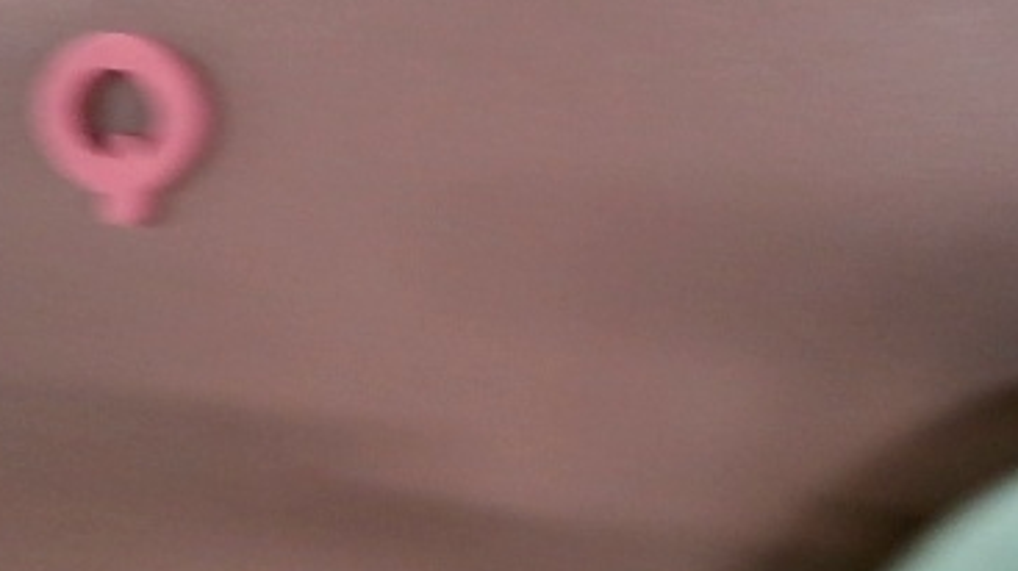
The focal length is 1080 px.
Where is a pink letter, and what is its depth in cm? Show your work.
Location: (128, 170)
Endpoints: (57, 53), (181, 176)
Span in pixels = √((181 - 57)² + (176 - 53)²) = 175 px
Actual span ≈ 3.5 cm
Distance from the camera = focal length · actual span / span in pixels = 1080 · 3.5 / 175 = 21.6 cm
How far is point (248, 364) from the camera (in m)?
0.234
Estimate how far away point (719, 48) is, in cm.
21.7
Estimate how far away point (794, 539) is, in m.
0.235
